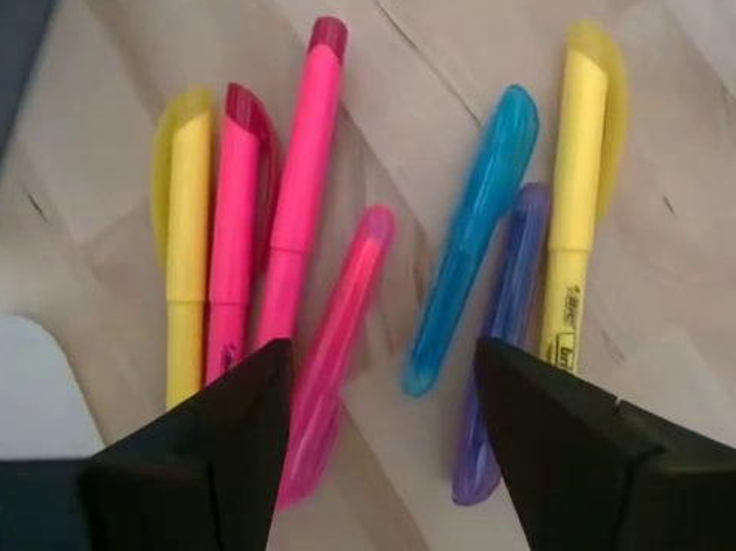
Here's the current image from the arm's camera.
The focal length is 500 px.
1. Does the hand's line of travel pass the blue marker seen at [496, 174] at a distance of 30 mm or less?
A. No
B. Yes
A
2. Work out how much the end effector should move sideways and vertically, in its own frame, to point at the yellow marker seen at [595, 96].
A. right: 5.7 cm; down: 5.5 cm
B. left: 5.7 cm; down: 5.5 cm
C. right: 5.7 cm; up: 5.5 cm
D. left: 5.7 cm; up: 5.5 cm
C
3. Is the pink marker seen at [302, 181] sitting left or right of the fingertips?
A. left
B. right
A
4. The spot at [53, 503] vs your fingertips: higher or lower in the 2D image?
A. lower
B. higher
A
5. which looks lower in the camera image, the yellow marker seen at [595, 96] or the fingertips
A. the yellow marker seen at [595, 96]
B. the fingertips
B
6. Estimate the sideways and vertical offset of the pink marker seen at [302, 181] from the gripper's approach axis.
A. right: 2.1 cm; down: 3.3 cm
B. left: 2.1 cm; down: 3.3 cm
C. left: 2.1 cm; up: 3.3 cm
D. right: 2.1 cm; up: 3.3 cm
C
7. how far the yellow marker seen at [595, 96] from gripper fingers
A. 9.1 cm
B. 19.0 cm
A
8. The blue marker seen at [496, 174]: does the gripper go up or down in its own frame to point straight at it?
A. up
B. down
A
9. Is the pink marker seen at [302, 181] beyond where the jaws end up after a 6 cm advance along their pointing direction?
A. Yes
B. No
B
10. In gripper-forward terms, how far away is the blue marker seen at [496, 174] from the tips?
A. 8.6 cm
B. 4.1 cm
B
